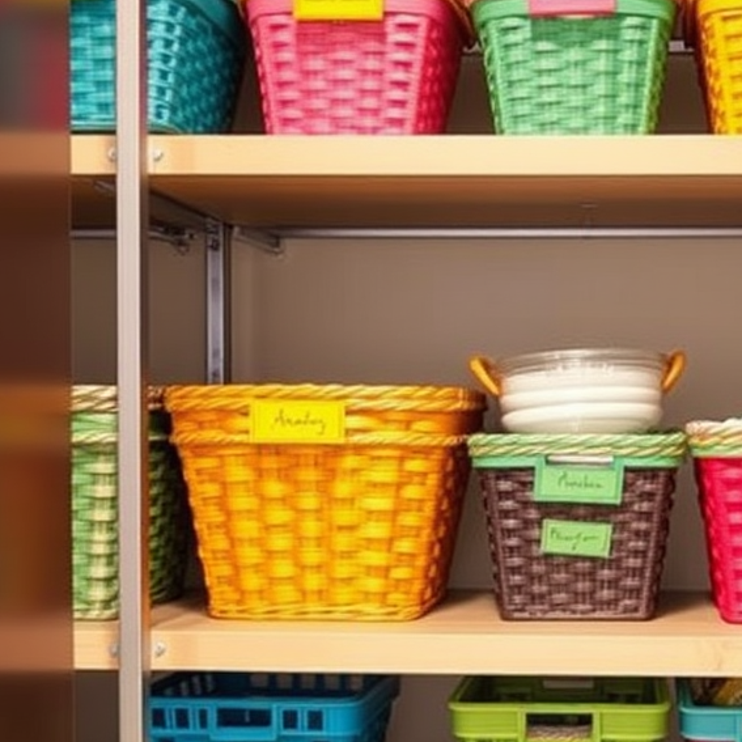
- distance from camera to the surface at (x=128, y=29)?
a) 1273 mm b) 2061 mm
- b) 2061 mm
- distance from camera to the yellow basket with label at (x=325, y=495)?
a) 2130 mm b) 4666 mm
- a) 2130 mm
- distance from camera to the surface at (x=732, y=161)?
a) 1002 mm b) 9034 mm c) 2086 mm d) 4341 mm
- c) 2086 mm
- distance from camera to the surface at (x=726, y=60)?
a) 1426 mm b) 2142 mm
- b) 2142 mm
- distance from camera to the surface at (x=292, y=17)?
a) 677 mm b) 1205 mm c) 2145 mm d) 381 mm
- c) 2145 mm
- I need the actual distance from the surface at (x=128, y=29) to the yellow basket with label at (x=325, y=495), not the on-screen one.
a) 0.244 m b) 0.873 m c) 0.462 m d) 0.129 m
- c) 0.462 m
